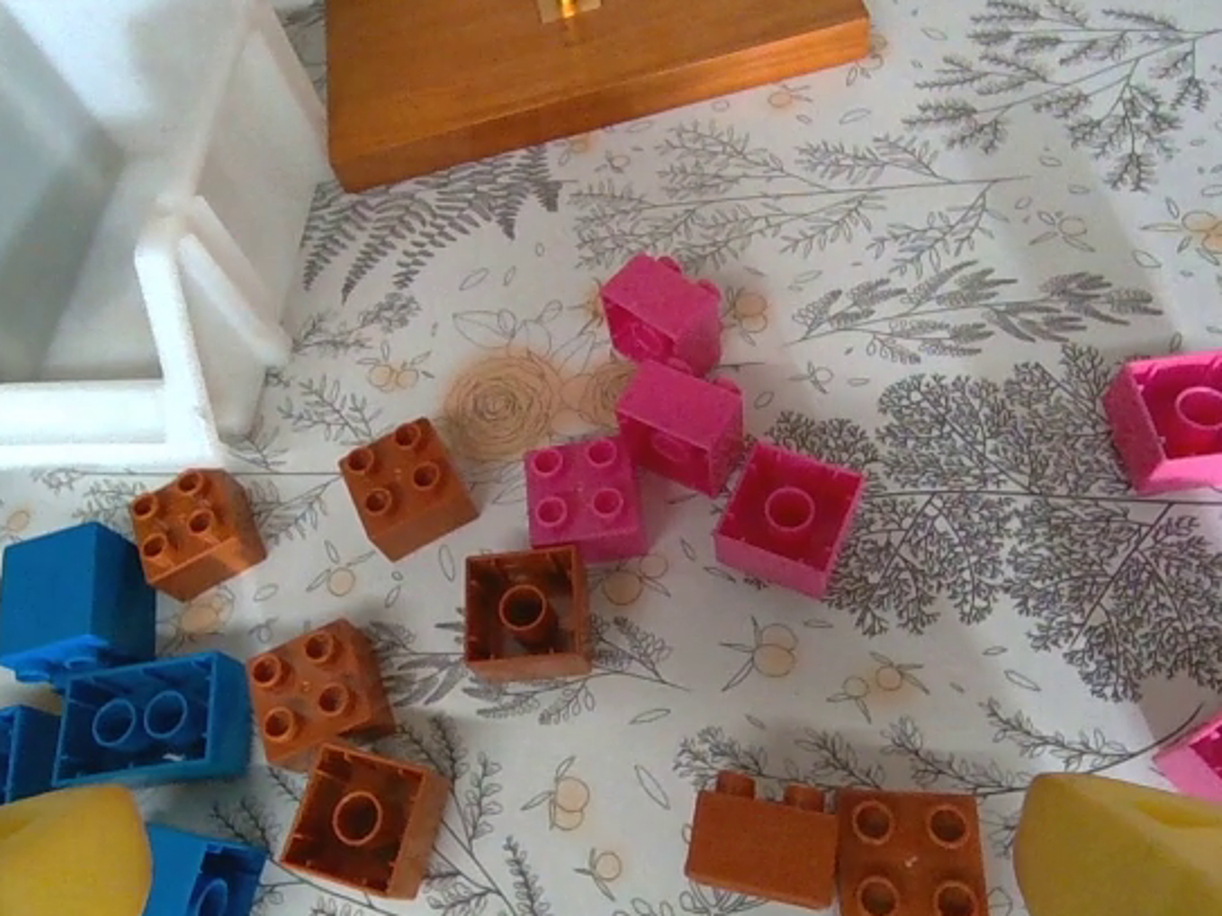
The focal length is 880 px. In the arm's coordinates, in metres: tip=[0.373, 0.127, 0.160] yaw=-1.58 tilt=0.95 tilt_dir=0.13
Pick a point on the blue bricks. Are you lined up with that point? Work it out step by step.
Blue bricks: pixel (149, 716)
Going straight down, the gripper lands at: (692, 907)
Gap right in the picture ~ -0.146 m
Gap up in the picture ~ 0.051 m
Picture right, in the arm's axes = (cos(yaw), sin(yaw)) = (cos(-1.58), sin(-1.58)) = (-0.009, -1.000)
Picture up, in the arm's axes = (-sin(yaw), cos(yaw)) = (1.000, -0.009)
Move = gap right * picture right + gap up * picture up = -0.146 * (-0.009, -1.000) + 0.051 * (1.000, -0.009) = (0.052, 0.146) m
New position = tip + move = (0.373, 0.127) + (0.052, 0.146) = (0.425, 0.273) m
Distance to move = sqrt(0.052**2 + 0.146**2) = 0.155 m
Lined up (within 0.02 m)? 0.155 >= 0.02, so no
